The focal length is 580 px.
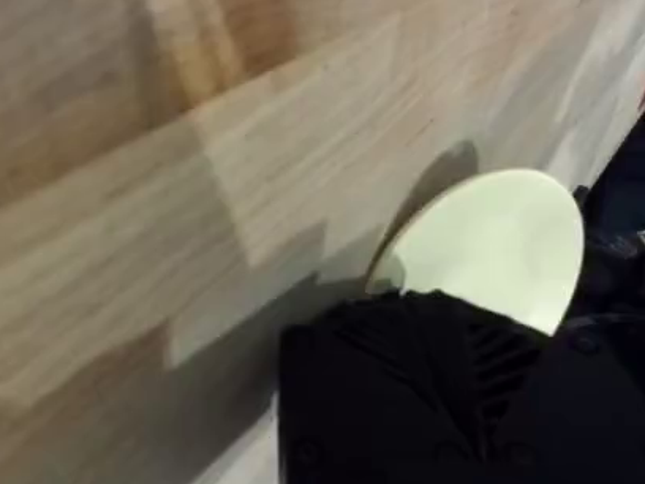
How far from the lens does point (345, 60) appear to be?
129 millimetres

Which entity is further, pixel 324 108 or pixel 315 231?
pixel 315 231

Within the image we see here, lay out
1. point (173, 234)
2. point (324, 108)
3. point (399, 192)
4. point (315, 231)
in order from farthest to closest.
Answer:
point (399, 192)
point (315, 231)
point (324, 108)
point (173, 234)

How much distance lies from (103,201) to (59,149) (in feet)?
0.040

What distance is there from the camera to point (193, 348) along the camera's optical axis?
0.408 feet

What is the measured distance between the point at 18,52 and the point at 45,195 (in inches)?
0.76

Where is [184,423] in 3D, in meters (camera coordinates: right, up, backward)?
(-0.033, -0.043, -0.135)

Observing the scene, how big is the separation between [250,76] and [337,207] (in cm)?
6.0

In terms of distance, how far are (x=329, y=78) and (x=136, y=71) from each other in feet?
0.180

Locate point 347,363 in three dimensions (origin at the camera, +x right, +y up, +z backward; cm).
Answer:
(0.6, -3.1, -14.8)

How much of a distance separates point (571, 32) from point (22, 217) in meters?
0.296

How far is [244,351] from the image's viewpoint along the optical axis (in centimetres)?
14.6

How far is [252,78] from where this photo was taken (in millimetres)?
105

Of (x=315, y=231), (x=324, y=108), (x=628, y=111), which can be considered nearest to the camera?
(x=324, y=108)

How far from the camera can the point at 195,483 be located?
6.03 inches

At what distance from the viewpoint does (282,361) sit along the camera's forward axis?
6.30 inches

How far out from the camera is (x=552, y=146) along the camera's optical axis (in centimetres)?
39.9

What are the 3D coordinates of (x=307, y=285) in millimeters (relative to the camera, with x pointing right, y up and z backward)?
(-4, -12, -161)

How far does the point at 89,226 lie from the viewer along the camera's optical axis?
0.280ft

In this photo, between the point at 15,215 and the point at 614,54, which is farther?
the point at 614,54

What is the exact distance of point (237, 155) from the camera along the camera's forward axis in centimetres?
11.0

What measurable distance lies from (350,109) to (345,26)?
22 millimetres

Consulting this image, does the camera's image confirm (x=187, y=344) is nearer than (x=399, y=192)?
Yes
